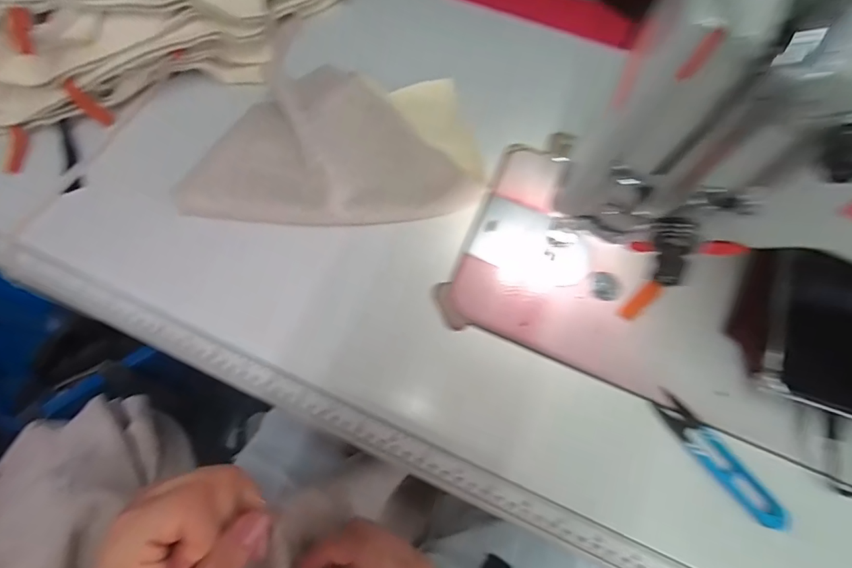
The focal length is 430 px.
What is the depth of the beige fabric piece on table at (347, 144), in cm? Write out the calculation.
Endpoints: (177, 185), (483, 184)
Physical size ≈ 26.5 cm
Size in the image = √((483 − 177)² + (185 − 184)²) = 306 px
Distance from the camera = focal length × physical size / size in the image = 430 × 26.5 / 306 = 37.2 cm
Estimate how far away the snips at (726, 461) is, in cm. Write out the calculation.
Endpoints: (653, 401), (779, 530)
Physical size ≈ 12.4 cm
Size in the image = √((779 − 653)² + (530 − 401)²) = 180 px
Distance from the camera = focal length × physical size / size in the image = 430 × 12.4 / 180 = 29.6 cm
